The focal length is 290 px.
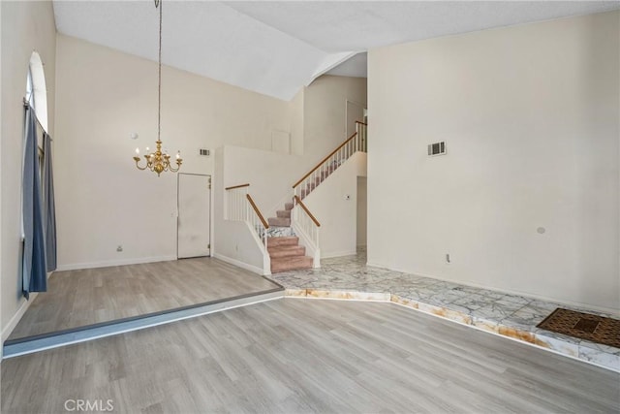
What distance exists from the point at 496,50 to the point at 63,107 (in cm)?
766

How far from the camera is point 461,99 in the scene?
4711 mm

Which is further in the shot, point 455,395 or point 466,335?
point 466,335

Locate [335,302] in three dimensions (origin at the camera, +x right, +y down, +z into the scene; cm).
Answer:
(37, 138, 411)

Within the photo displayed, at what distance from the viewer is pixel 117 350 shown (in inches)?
107

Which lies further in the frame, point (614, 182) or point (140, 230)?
point (140, 230)

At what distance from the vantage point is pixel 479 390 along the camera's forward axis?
2.14 meters

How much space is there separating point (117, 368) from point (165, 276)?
9.43 ft

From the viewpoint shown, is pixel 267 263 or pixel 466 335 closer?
pixel 466 335

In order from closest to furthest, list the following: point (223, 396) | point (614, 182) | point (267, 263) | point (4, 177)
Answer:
point (223, 396) → point (4, 177) → point (614, 182) → point (267, 263)

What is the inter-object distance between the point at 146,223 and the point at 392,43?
635 centimetres

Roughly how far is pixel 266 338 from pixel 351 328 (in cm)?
96

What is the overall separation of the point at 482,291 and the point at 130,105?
24.9ft

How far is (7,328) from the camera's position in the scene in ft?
8.80

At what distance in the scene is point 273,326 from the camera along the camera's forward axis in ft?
10.8

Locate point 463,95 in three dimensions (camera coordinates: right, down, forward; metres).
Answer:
(2.52, -1.83, 4.69)

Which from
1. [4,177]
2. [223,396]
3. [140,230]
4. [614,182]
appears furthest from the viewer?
[140,230]

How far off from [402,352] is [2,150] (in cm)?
408

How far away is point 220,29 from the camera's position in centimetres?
571

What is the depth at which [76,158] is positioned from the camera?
5.61 meters

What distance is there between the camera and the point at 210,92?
720cm

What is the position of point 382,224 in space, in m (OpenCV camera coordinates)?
(1.47, 0.36, 5.82)

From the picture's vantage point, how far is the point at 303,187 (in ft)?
25.6
